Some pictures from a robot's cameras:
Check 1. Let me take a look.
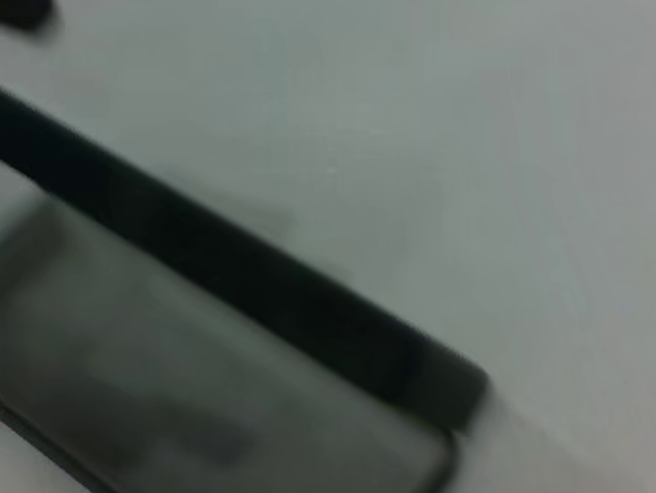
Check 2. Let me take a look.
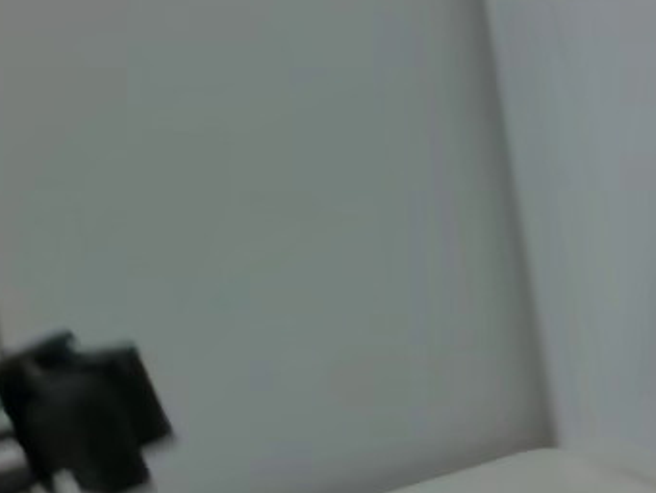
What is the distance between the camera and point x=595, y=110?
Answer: 68.8 centimeters
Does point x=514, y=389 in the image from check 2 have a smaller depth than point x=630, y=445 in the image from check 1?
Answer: No
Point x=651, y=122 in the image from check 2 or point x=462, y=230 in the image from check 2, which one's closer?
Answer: Point x=651, y=122 in the image from check 2
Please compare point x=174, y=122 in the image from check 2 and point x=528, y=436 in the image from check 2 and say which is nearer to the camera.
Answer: Point x=174, y=122 in the image from check 2
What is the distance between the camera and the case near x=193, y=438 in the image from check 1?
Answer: 29.8 centimeters
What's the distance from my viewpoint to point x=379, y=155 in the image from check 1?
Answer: 35.5 centimeters
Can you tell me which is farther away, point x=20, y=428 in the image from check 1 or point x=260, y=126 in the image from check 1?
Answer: Point x=260, y=126 in the image from check 1
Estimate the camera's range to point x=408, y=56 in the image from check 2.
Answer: 74.3 centimeters
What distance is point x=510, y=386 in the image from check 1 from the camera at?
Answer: 30.3 centimeters
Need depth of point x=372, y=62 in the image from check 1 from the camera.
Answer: 37.8 centimeters
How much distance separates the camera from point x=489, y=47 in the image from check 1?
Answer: 37.8 centimeters
